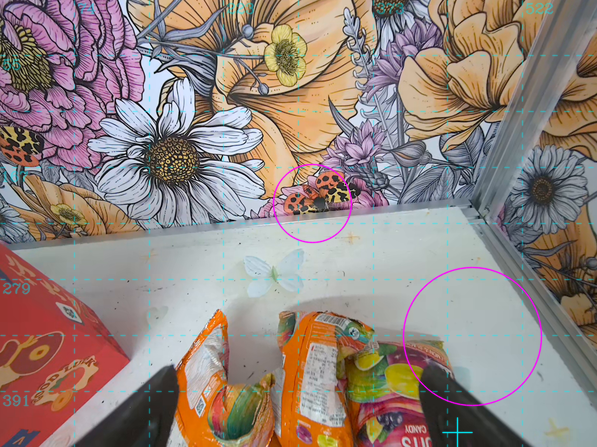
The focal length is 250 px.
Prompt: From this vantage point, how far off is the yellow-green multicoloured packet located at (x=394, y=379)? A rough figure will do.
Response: Roughly 23 centimeters

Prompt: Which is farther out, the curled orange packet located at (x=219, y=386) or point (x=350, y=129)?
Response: Point (x=350, y=129)

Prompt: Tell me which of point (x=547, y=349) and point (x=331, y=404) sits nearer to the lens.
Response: Point (x=331, y=404)

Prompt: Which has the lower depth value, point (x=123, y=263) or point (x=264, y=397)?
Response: Point (x=264, y=397)

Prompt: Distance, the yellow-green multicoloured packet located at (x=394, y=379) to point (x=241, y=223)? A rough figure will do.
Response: Roughly 38 centimeters

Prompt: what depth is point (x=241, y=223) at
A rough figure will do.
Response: Roughly 52 centimeters

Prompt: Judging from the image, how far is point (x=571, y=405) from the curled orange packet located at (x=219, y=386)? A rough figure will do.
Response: Roughly 34 centimeters

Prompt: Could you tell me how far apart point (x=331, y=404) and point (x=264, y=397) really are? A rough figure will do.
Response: Roughly 6 centimeters

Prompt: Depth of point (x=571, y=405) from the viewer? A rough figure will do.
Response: Roughly 24 centimeters

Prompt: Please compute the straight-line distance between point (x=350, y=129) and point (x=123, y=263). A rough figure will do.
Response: Roughly 46 centimeters

